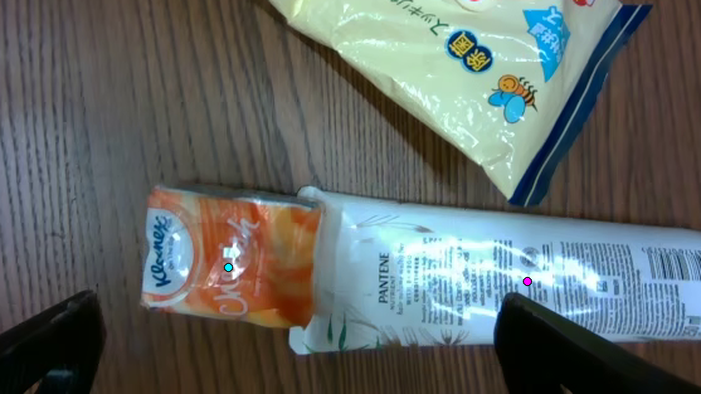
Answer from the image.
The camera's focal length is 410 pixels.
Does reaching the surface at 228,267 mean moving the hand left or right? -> left
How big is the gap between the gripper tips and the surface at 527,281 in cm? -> ~12.2 cm
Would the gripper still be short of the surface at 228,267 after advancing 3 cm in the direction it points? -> yes
